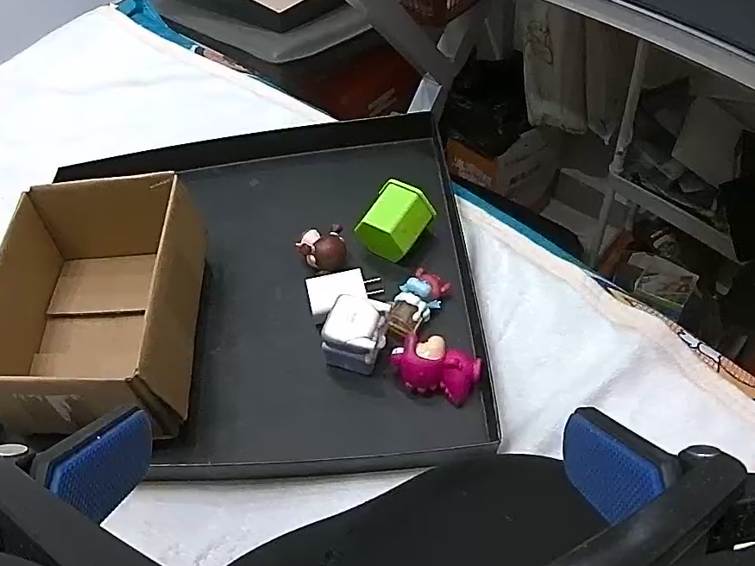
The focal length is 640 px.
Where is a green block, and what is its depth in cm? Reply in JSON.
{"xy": [394, 220], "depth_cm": 49.9}
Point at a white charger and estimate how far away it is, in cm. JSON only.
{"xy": [337, 292], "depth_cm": 49.1}
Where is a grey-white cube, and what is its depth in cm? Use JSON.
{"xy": [355, 331], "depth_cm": 44.2}
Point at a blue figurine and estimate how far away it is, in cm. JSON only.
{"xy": [421, 292], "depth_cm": 48.0}
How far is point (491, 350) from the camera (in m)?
0.458
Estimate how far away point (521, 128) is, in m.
0.918
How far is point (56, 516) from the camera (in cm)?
6.9
